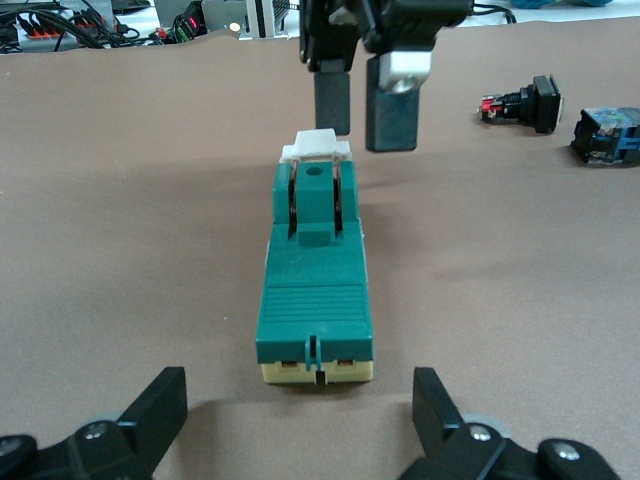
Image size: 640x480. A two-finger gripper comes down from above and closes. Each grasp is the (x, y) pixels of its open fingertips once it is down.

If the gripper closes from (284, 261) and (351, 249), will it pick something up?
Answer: No

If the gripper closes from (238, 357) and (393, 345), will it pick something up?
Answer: No

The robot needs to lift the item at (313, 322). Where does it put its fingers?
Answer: [[255, 249], [383, 247]]

